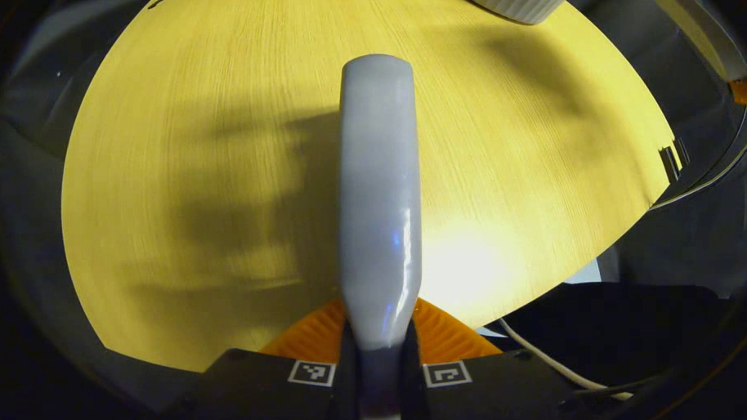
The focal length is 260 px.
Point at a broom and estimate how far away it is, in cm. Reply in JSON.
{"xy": [379, 191], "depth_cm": 10.6}
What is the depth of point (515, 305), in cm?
16.4
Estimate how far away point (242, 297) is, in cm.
14.3
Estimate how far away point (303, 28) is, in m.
0.202
